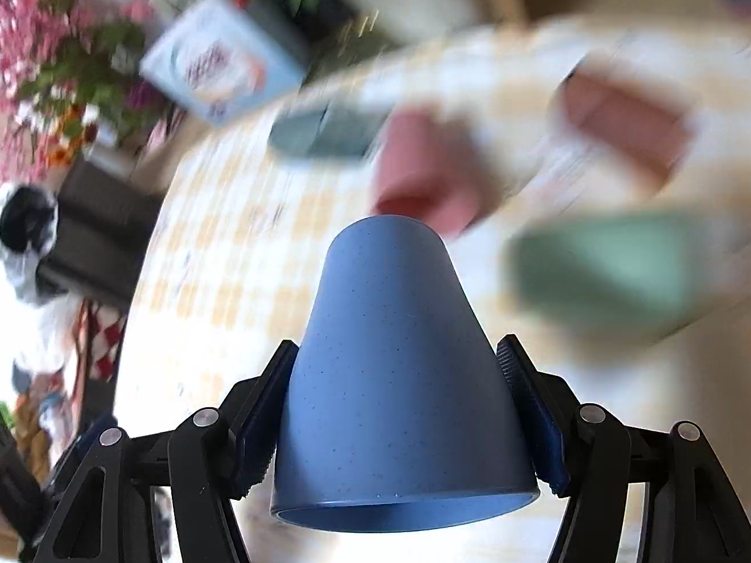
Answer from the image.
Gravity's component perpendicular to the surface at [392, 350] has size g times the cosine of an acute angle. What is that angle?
around 36 deg
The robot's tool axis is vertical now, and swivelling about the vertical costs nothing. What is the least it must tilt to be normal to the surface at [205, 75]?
around 90 deg
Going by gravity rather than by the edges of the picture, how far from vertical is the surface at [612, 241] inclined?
around 75 deg
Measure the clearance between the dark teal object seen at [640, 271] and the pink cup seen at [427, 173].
around 4.7 cm
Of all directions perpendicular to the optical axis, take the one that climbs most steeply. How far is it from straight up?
around 54 deg
